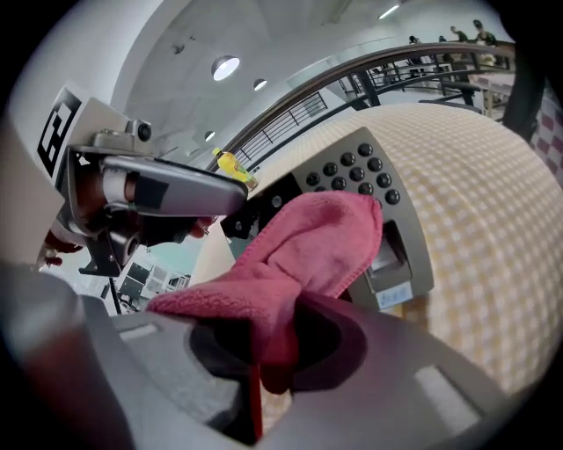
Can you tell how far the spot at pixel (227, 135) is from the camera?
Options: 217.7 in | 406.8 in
217.7 in
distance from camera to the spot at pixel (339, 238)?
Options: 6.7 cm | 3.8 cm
6.7 cm
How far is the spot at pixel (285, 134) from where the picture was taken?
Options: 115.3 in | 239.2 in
239.2 in
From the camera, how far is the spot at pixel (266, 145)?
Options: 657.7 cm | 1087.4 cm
657.7 cm
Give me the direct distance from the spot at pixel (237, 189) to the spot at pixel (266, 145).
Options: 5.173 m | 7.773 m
7.773 m
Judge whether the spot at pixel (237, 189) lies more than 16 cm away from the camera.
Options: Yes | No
No
